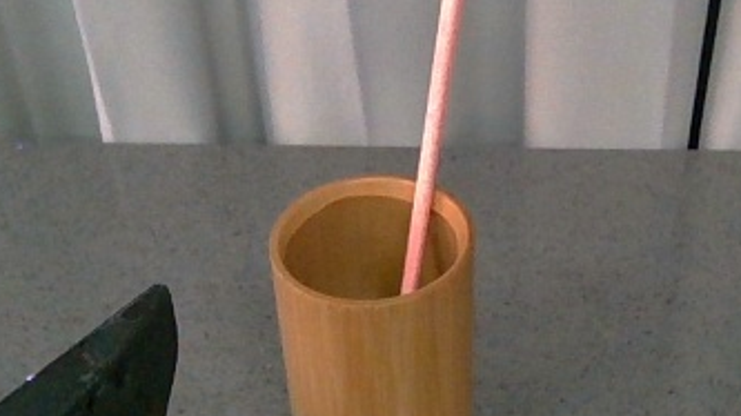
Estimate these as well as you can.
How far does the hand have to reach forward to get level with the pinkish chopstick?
262 millimeters or so.
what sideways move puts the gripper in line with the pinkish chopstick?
Roughly 8 millimeters to the left.
